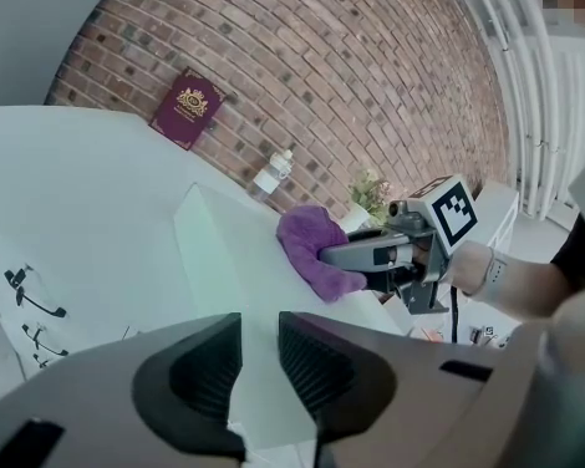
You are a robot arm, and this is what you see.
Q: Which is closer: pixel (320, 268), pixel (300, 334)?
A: pixel (300, 334)
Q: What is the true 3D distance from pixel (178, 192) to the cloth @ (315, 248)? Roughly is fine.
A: roughly 25 cm
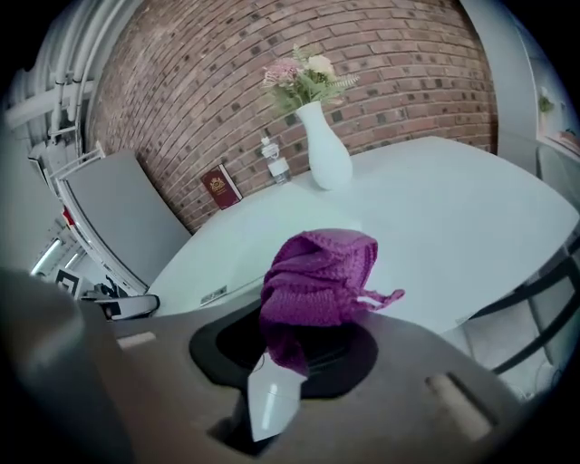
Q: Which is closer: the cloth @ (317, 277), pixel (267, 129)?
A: the cloth @ (317, 277)
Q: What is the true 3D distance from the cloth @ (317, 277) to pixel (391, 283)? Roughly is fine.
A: roughly 10 cm
